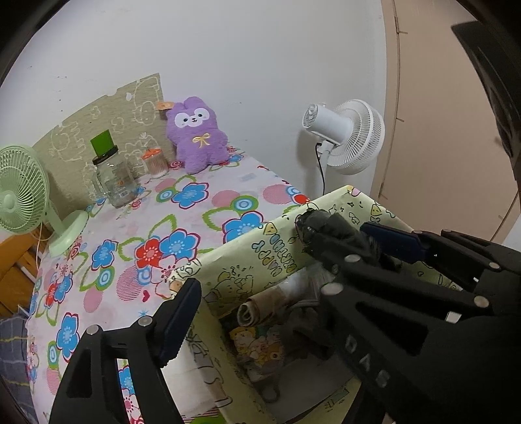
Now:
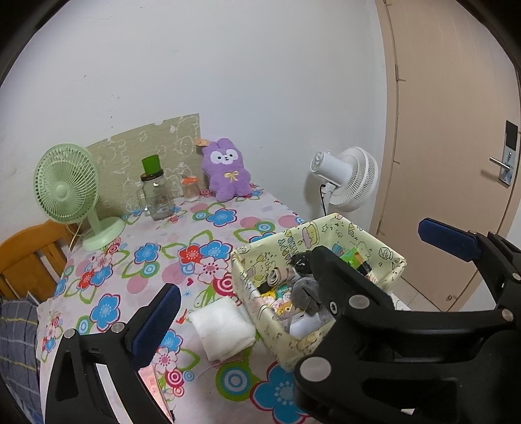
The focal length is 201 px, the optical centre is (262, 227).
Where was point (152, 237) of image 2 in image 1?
[111, 232]
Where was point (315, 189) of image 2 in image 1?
[309, 149]
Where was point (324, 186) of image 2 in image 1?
[320, 145]
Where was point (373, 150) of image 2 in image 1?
[375, 104]
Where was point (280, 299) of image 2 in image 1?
[263, 338]
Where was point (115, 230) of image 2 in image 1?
[77, 227]
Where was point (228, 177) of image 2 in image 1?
[197, 142]
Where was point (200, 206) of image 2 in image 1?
[167, 182]
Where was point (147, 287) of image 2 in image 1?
[101, 303]
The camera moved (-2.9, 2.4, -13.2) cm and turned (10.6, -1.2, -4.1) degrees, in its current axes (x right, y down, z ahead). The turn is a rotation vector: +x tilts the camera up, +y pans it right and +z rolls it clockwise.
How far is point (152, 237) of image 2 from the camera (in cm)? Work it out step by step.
Same point in image 1: (111, 232)
Lens distortion: too large to triangulate
Estimated depth ≈ 47.8 cm
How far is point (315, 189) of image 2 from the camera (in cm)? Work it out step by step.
Same point in image 1: (309, 149)
Lens distortion: too large to triangulate
Estimated depth ≈ 97.6 cm
